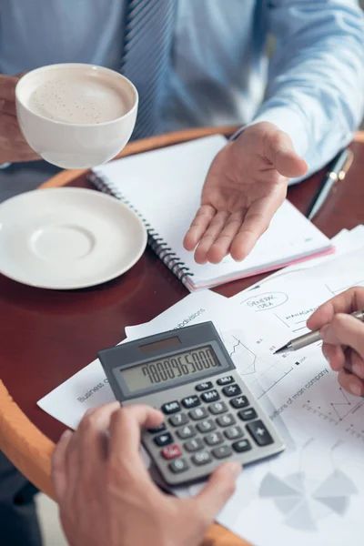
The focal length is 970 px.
Find the distance between the pen located at (330,180) and the camera.
(A) 93.8 centimeters
(B) 187.2 centimeters
Answer: A
Find the distance between the spiral binding wire and the camera.
(A) 27.7 centimeters
(B) 86.0 centimeters
(C) 48.8 centimeters
Answer: B
Find the distance between the spiral notebook and the camera.
(A) 89.9 centimeters
(B) 45.7 centimeters
(C) 177.0 centimeters
Answer: A
Find the distance between the shirt cuff located at (284,125) and the camera.
(A) 93.9 centimeters
(B) 52.3 centimeters
Answer: A
Find the distance between the calculator located at (191,402) and the camera.
(A) 69.4 centimeters
(B) 19.1 centimeters
(C) 36.4 centimeters
Answer: A
